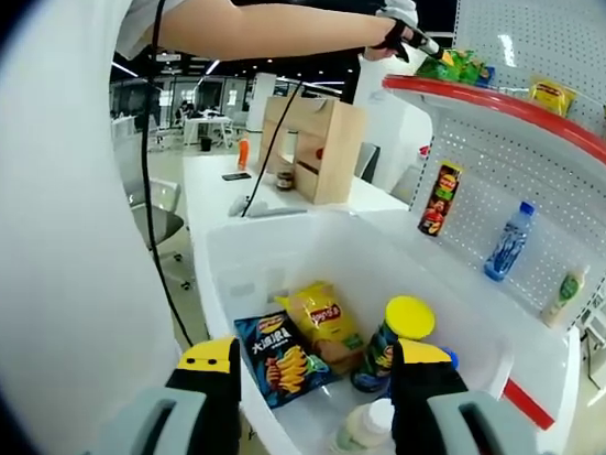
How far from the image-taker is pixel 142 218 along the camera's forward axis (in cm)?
120.3

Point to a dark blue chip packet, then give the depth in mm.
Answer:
(277, 356), 337 mm

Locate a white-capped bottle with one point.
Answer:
[365,425]

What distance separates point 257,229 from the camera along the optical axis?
38.3 centimetres

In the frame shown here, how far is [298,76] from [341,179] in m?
5.618

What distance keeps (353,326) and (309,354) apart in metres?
0.111

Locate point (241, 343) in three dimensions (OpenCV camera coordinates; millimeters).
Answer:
(-119, 216, 388)

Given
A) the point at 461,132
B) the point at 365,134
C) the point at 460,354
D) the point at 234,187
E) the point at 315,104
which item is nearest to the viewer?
the point at 460,354

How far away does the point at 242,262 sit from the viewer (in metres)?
0.392

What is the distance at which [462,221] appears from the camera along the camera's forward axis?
0.571m

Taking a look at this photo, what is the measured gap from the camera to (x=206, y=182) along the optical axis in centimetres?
112.1

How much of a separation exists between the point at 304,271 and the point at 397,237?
0.840 ft

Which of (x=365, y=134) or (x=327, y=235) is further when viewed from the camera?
(x=365, y=134)

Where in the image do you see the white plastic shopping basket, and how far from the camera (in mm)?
[288, 246], 431 mm

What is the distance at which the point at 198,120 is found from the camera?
466.8 centimetres

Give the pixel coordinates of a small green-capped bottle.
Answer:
(563, 295)

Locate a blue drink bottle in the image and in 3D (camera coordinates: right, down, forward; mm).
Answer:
(509, 241), at (479, 33, 381)

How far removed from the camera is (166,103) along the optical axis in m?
5.023

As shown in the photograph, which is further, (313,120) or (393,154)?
(393,154)

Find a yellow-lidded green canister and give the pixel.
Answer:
(393, 339)

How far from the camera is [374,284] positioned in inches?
15.54

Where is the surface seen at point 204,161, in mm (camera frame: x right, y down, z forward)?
(-698, -459, 1478)

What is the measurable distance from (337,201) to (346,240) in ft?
2.277
